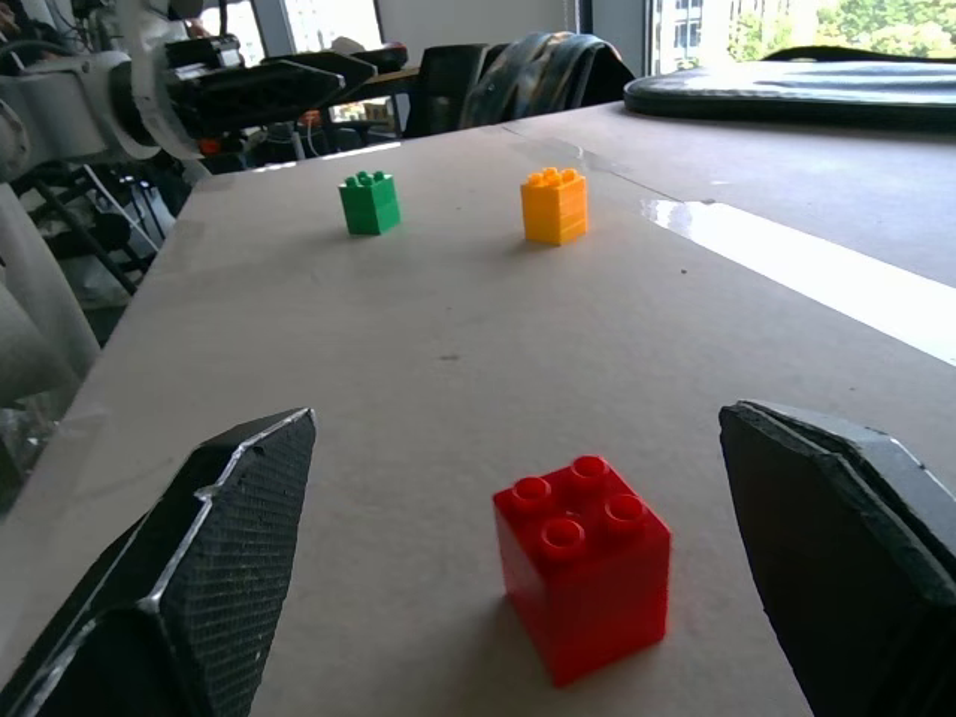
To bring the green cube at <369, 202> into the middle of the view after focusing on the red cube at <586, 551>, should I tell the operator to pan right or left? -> left
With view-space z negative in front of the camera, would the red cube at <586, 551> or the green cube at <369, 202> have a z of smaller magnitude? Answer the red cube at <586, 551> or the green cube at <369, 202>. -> the red cube
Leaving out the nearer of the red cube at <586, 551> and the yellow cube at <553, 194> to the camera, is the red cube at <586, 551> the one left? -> no
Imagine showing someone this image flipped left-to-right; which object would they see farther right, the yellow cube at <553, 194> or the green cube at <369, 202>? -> the green cube
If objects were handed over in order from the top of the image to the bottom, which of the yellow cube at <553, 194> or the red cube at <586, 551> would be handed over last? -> the red cube
